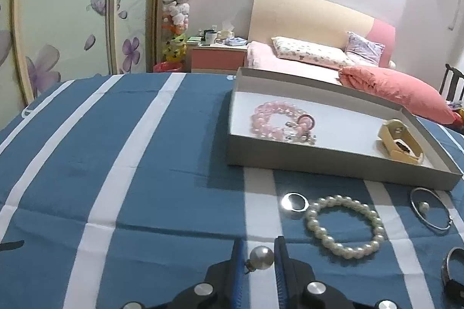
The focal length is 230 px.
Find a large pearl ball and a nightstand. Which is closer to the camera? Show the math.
Large pearl ball: pixel (261, 255), depth ~ 11.7 cm
Nightstand: pixel (214, 58), depth ~ 165.9 cm
Depths: 11.7 < 165.9
Closer to the camera: large pearl ball
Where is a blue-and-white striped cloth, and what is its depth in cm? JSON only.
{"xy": [115, 184], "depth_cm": 18.2}
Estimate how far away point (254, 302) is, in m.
0.136
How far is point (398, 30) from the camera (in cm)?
174.5
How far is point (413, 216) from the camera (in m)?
0.215
